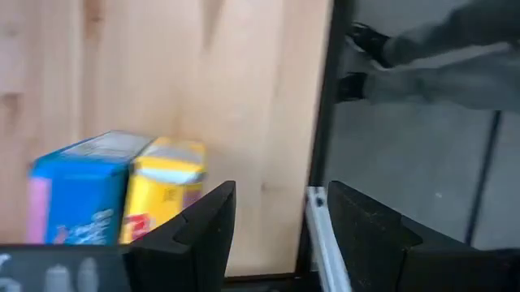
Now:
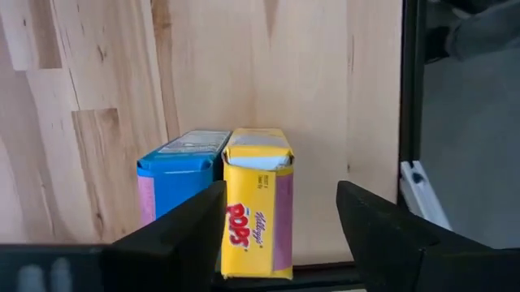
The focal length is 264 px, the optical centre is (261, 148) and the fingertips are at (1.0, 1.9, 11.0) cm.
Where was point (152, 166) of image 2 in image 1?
[52, 168]
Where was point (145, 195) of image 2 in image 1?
[37, 198]
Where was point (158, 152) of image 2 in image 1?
[63, 151]
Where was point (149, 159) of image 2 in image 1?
[51, 159]
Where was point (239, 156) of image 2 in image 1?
[150, 167]
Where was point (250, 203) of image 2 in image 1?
[155, 214]
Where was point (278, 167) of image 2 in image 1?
[187, 182]
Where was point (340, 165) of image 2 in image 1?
[255, 185]
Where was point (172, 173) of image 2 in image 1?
[74, 177]
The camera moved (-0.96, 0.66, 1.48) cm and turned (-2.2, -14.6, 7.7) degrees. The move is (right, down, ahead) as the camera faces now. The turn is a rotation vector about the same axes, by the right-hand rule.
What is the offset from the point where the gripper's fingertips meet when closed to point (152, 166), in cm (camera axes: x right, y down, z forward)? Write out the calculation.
In image 1: (52, 168)
Lens distortion: small
With the camera's turn undone = (52, 168) rotated by (2.2, 14.6, -7.7) degrees = (148, 175)
Parallax in y = 175 - 166 = 9 px, too small to triangulate
Estimated depth ~ 14.0 cm
Right of the camera = (x - centre x) * depth / focal length = (152 - 261) * 14.0 / 264 = -5.8 cm
Down from the camera = (y - centre y) * depth / focal length = (166 - 148) * 14.0 / 264 = 1.0 cm
From the fingertips = (right, down, depth) - fingertips = (-5.8, 1.0, 14.0) - (1.0, 1.9, 11.0) = (-6.8, -0.9, 3.0) cm
If I closed now, would that point be between the fingertips? no
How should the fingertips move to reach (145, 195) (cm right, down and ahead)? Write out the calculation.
In image 1: (37, 198)
Lens distortion: small
With the camera's turn undone = (37, 198) rotated by (2.2, 14.6, -7.7) degrees = (141, 202)
Parallax in y = 202 - 195 = 7 px, too small to triangulate
Estimated depth ~ 14.1 cm
Right of the camera = (x - centre x) * depth / focal length = (145 - 261) * 14.1 / 264 = -6.2 cm
Down from the camera = (y - centre y) * depth / focal length = (195 - 148) * 14.1 / 264 = 2.5 cm
From the fingertips = (right, down, depth) - fingertips = (-6.2, 2.5, 14.1) - (1.0, 1.9, 11.0) = (-7.2, 0.6, 3.1) cm
If I closed now, would that point be between the fingertips? no
